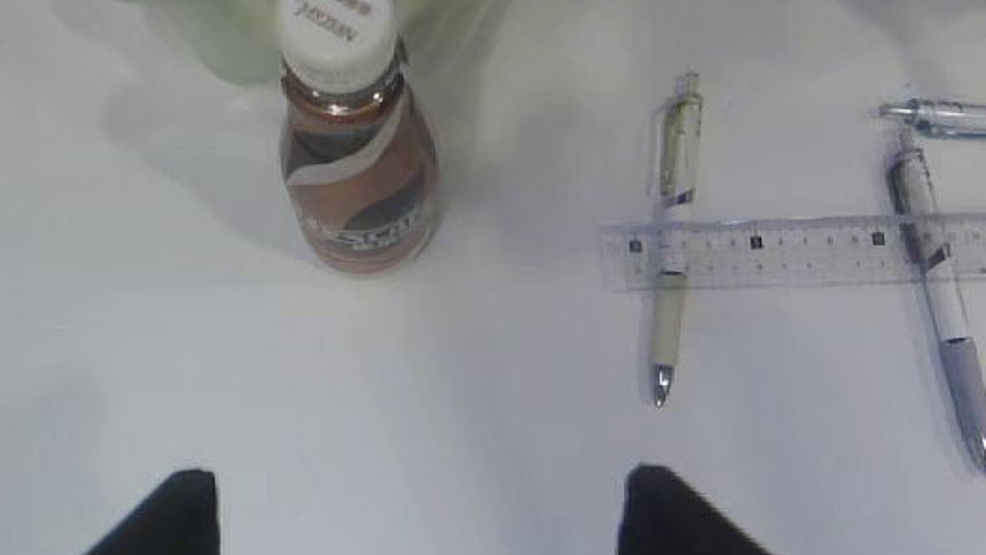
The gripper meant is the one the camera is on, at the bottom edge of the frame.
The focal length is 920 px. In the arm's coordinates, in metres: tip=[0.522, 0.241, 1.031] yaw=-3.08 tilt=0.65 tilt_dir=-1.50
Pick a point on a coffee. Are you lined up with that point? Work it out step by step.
Coffee: at (357, 151)
Where the gripper would land if lowered straight down: (415, 549)
Gap right in the picture ≈ -0.019 m
Gap up in the picture ≈ 0.116 m
Picture right, in the arm's axes = (cos(yaw), sin(yaw)) = (cos(-3.08), sin(-3.08)) = (-0.998, -0.062)
Picture up, in the arm's axes = (-sin(yaw), cos(yaw)) = (0.062, -0.998)
Move = gap right × picture right + gap up × picture up = -0.019 × (-0.998, -0.062) + 0.116 × (0.062, -0.998) = (0.026, -0.115) m
New position = tip + move = (0.522, 0.241) + (0.026, -0.115) = (0.548, 0.126) m
Distance to move = √(0.026² + (-0.115)²) = 0.118 m
Lined up (within 0.02 m)? 0.118 ≥ 0.02, so no
